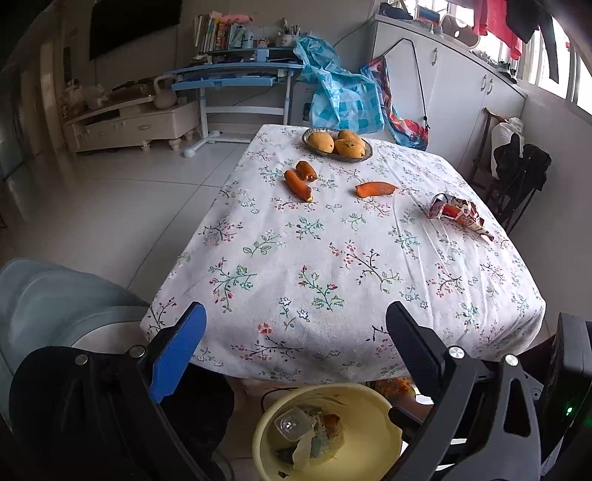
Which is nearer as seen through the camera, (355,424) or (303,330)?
(303,330)

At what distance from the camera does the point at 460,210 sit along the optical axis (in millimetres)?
284

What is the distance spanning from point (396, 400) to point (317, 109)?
1.234 meters

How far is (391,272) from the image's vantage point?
8.92 inches

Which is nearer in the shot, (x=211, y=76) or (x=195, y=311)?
(x=195, y=311)

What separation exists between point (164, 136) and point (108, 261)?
100.4cm

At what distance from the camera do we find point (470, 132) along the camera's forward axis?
1.056 metres

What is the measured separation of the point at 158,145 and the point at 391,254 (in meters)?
1.830

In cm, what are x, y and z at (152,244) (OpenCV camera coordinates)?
(-56.5, 1.5, 78.1)

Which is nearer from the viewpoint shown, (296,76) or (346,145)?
(346,145)

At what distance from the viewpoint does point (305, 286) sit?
202 millimetres

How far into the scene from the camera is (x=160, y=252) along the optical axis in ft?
2.491

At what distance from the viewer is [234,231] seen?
24.1 centimetres

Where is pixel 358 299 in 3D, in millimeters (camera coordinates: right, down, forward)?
(58, 53, 196)

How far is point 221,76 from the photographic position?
902mm

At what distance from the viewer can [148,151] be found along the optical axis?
1.371 meters

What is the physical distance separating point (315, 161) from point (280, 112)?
3.674 feet

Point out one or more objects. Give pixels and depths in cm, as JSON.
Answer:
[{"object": "worktop", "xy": [333, 259], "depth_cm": 23.1}]
